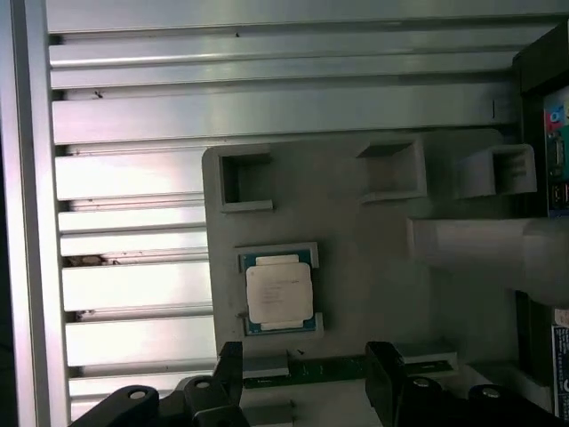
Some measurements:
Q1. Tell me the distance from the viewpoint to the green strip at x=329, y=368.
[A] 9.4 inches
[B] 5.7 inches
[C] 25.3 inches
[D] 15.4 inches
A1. [A]

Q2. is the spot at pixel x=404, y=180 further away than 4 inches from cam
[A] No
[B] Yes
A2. [B]

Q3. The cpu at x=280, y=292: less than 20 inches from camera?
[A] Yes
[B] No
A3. [A]

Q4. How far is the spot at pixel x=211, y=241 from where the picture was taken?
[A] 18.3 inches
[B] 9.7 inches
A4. [B]

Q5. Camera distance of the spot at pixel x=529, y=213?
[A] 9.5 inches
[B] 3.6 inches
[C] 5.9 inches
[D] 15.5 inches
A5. [A]

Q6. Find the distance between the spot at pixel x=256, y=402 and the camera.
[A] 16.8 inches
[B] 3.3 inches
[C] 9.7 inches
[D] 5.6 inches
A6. [C]

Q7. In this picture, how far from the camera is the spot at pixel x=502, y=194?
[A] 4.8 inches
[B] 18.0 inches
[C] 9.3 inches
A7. [C]

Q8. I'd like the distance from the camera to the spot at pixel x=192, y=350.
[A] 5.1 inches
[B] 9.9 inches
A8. [B]

